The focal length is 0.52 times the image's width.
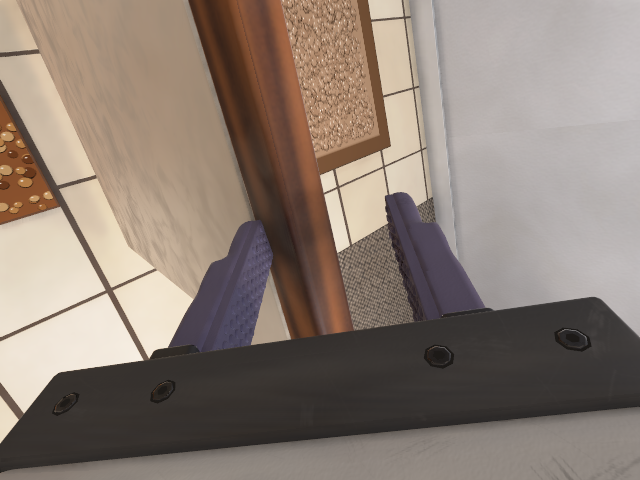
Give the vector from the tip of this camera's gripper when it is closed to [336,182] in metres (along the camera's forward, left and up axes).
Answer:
(0.905, -0.049, 0.173)

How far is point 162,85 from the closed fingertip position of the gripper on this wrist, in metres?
0.124

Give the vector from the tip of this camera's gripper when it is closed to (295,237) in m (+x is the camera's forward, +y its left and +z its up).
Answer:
(-0.010, 0.013, -0.005)

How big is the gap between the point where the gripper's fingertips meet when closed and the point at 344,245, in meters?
0.967

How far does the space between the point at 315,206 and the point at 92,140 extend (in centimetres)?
44.6

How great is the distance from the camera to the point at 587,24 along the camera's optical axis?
84.8cm

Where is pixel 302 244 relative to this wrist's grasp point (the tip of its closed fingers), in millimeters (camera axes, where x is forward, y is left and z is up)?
(-8, 10, -8)

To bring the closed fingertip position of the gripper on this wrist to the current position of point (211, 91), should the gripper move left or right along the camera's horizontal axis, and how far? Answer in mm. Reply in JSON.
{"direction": "left", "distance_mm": 49}

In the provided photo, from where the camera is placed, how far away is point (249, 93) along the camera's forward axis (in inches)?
4.92

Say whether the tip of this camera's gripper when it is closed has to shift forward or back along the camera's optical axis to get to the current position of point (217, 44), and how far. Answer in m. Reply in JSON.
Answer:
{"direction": "back", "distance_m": 0.024}

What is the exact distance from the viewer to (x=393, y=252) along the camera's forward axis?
1.279 meters

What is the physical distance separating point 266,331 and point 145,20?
0.182 meters

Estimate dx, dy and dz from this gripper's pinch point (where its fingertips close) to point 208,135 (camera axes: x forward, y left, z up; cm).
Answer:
(1.4, 5.7, 4.5)

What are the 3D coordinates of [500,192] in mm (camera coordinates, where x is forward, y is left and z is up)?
(1184, -627, 165)

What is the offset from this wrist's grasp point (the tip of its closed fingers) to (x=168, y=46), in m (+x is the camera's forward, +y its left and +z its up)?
(0.009, 0.075, 0.086)

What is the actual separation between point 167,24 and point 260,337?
0.598 feet

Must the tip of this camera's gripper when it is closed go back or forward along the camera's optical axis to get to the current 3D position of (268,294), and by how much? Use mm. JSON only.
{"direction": "forward", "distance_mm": 36}

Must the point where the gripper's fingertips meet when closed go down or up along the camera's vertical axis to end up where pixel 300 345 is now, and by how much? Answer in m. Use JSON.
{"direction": "down", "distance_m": 0.026}

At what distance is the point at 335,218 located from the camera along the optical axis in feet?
3.525

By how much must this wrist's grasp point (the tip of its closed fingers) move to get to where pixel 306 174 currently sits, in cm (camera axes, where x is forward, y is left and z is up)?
(-1.2, 0.8, 2.1)
